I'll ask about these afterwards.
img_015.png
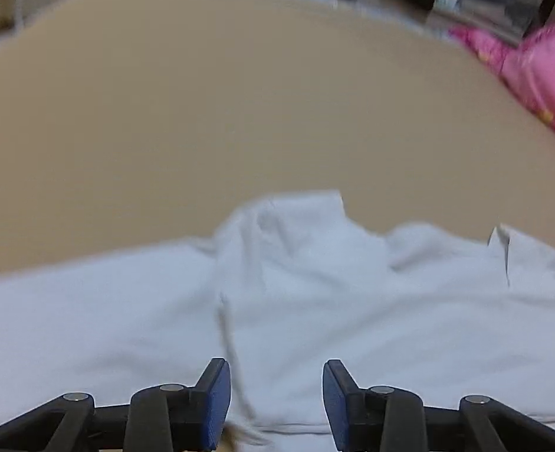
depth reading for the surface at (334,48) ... 88.6 centimetres
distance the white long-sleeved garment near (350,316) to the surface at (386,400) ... 20.7 centimetres
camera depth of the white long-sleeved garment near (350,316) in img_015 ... 30.3 centimetres
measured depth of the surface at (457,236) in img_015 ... 46.8 centimetres
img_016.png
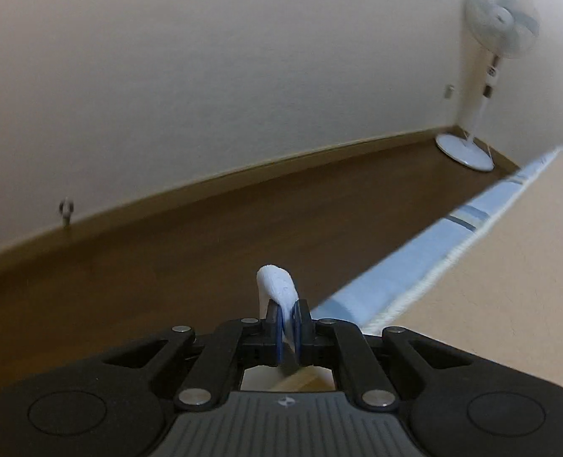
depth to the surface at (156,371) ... 6.8 centimetres
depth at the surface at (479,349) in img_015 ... 31.5 centimetres
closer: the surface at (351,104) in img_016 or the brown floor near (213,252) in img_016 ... the brown floor near (213,252) in img_016
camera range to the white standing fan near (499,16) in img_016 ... 104.9 centimetres
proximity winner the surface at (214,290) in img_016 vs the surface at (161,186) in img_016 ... the surface at (214,290) in img_016
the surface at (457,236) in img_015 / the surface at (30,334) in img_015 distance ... 43.3 centimetres
